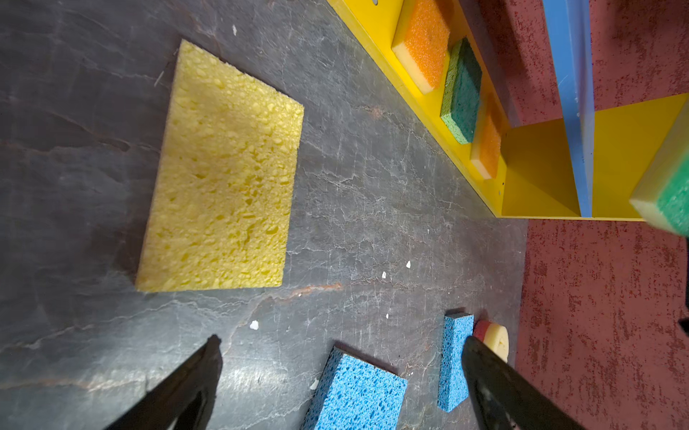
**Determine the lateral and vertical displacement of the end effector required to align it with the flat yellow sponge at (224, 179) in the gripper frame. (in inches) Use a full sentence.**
To line the gripper up with the flat yellow sponge at (224, 179) in its own frame, it should move 2.6 in left and 1.7 in up.

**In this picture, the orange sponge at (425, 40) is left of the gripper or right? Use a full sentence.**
To line up with the orange sponge at (425, 40), the gripper must shift right.

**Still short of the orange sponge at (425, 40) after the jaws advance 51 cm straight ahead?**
No

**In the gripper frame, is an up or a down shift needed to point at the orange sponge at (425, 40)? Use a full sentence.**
For pointing at the orange sponge at (425, 40), the required vertical shift in the gripper's frame is up.

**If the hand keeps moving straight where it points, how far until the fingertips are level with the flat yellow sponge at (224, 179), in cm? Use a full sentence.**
The remaining forward travel before the fingers are even with the flat yellow sponge at (224, 179) is 7.0 cm.

